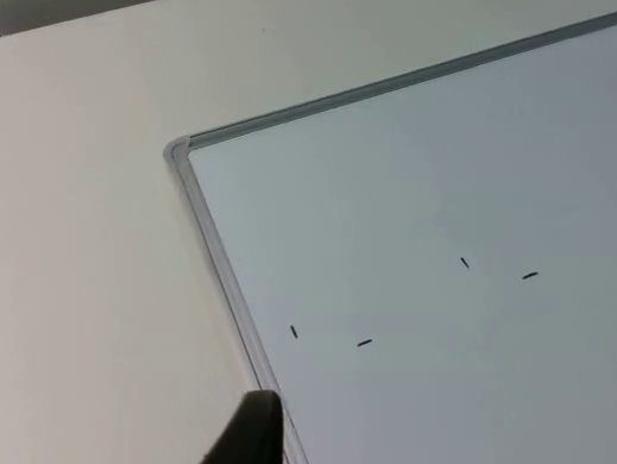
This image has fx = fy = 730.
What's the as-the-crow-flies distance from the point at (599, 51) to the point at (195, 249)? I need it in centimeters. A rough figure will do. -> around 39 cm
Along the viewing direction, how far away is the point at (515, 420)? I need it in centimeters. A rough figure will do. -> around 41 cm
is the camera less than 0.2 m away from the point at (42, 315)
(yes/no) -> no
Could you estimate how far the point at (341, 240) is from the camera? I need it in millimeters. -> around 507 mm
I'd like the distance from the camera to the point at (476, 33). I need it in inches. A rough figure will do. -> around 26 in
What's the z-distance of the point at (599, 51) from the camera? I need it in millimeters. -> around 630 mm
